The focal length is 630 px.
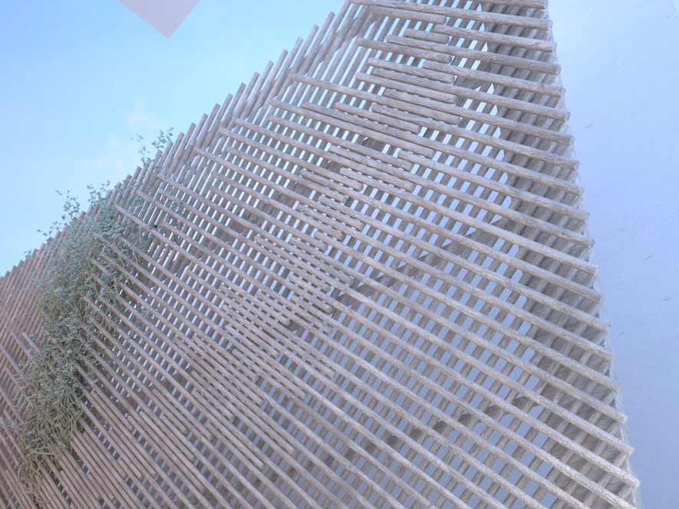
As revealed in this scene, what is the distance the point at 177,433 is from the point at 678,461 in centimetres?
252

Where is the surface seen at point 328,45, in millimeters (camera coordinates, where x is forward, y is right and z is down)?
(4052, -61, -1040)

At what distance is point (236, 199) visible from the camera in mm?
3882

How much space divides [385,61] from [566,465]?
2214 mm

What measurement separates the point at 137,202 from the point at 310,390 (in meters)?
2.34

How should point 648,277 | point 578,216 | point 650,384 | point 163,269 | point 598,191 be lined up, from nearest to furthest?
point 578,216
point 650,384
point 648,277
point 598,191
point 163,269

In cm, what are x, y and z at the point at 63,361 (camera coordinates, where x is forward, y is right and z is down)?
(445, -193, 71)

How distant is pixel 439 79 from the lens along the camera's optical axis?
3.28 metres

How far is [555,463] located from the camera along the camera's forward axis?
2.07 metres

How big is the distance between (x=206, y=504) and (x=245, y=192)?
1755 mm

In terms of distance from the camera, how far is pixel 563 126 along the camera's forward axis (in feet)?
9.22

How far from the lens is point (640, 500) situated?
2.02m

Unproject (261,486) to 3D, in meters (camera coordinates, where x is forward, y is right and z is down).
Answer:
(2.90, -0.38, 1.07)

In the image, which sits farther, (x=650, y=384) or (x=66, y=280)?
(x=66, y=280)

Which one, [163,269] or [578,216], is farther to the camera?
[163,269]

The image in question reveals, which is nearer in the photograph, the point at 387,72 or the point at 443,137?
the point at 443,137

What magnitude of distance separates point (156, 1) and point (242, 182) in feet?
2.89

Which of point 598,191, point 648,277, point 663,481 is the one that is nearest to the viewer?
point 663,481

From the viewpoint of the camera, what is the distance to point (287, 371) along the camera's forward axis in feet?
10.0

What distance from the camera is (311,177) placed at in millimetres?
3544

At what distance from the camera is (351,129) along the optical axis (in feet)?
11.5

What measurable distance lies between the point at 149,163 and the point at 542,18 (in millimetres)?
2732

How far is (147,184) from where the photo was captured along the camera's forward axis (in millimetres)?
4688
